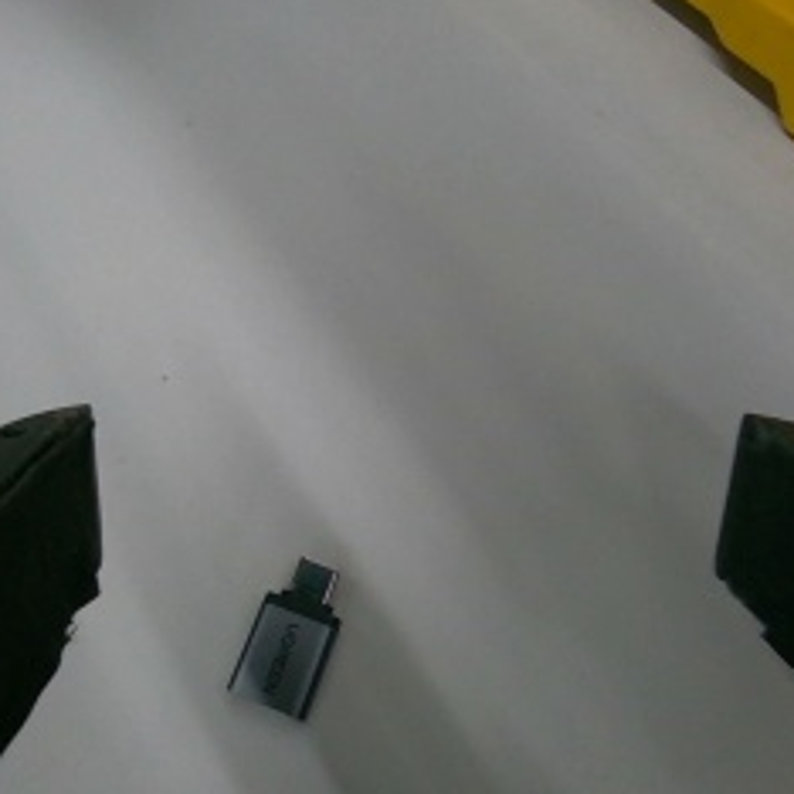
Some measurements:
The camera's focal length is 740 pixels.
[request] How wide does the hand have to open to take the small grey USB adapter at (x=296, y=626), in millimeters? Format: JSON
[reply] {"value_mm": 14}
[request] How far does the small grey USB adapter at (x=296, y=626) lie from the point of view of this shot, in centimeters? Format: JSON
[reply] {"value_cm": 13}
